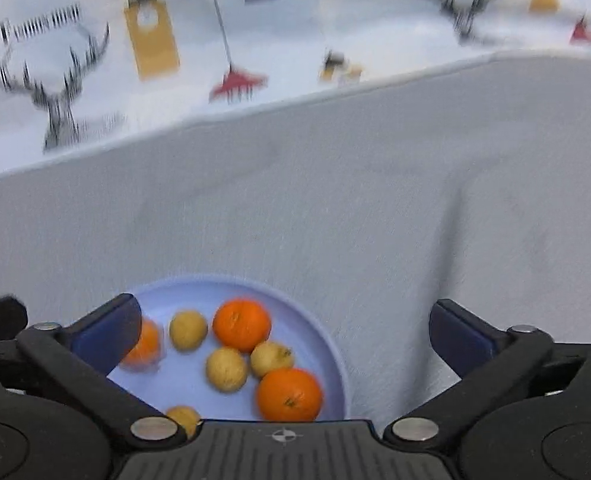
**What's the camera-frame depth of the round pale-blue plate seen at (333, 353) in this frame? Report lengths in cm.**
26.6 cm

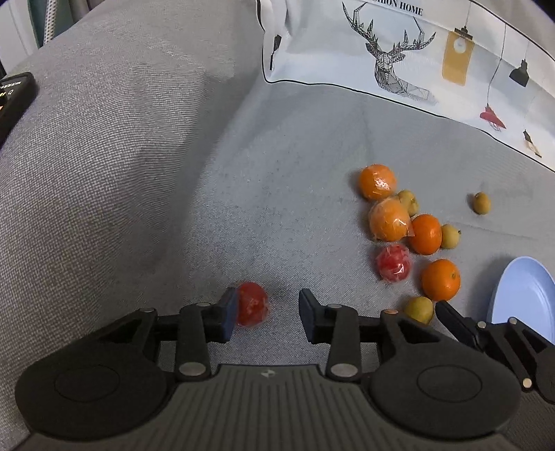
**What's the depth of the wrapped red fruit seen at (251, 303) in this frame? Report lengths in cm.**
18.2 cm

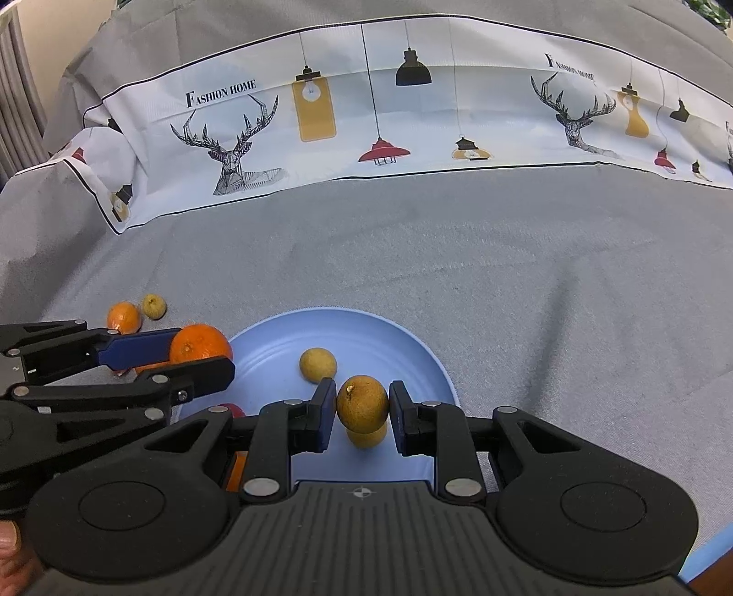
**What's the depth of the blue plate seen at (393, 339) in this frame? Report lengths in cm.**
26.0 cm

